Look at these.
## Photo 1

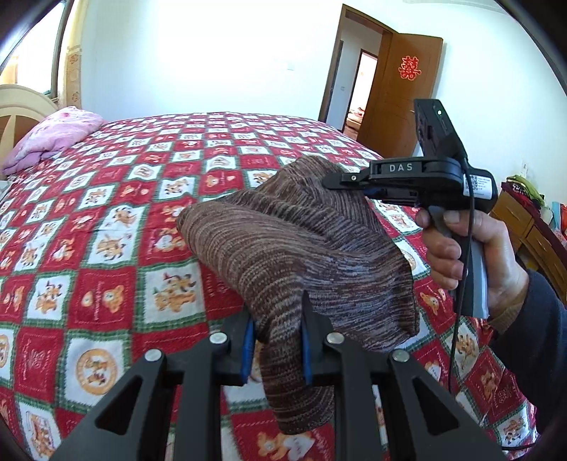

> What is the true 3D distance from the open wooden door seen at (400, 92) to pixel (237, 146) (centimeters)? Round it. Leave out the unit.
242
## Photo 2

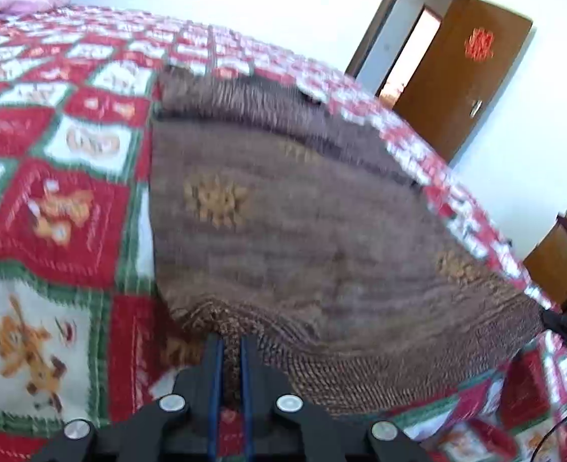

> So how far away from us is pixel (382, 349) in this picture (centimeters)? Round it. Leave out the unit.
21
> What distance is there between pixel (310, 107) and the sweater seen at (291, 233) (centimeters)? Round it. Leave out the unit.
33
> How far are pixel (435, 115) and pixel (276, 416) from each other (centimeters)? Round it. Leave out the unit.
299
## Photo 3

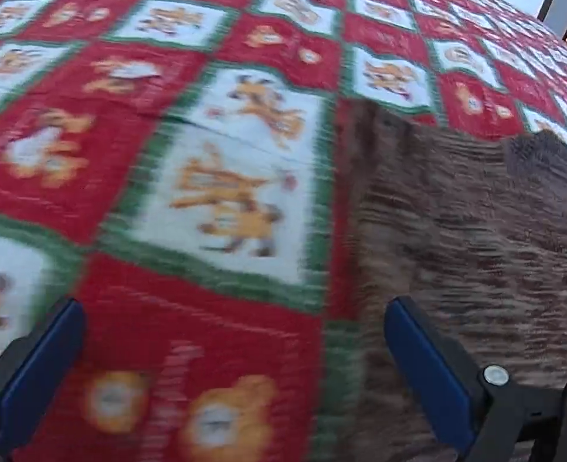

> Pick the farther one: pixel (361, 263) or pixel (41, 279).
pixel (361, 263)
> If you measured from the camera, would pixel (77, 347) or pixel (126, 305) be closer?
pixel (77, 347)
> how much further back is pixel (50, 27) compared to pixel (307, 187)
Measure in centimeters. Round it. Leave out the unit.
4
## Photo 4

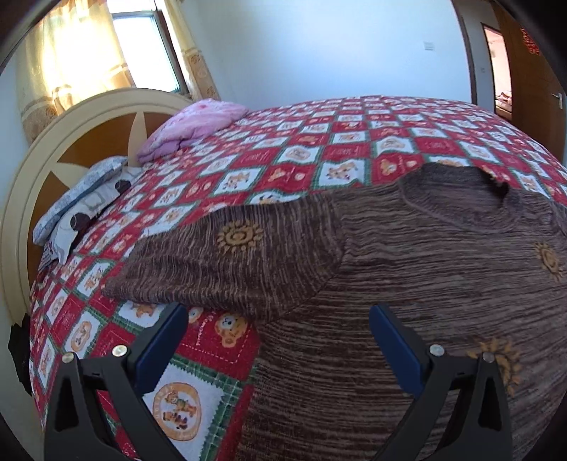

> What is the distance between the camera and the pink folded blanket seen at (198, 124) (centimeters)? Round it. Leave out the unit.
89
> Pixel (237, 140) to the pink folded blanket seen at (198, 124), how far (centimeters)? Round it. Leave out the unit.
42
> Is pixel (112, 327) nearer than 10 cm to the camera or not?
No.
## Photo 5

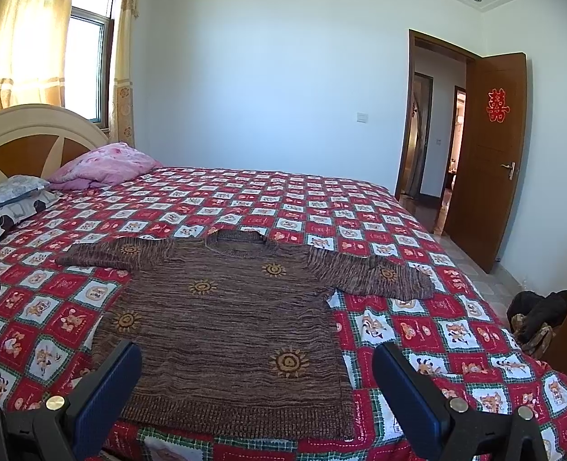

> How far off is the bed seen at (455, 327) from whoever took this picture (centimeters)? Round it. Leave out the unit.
45
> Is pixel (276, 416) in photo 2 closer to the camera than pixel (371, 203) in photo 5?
Yes.
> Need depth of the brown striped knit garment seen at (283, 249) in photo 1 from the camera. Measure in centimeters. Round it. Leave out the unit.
14
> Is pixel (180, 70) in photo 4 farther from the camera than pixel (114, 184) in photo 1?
Yes.
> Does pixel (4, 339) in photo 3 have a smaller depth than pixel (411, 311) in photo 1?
Yes.
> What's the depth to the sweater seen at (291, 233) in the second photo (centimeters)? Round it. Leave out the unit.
24
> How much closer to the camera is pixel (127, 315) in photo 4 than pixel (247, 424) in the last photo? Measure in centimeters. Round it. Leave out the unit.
7
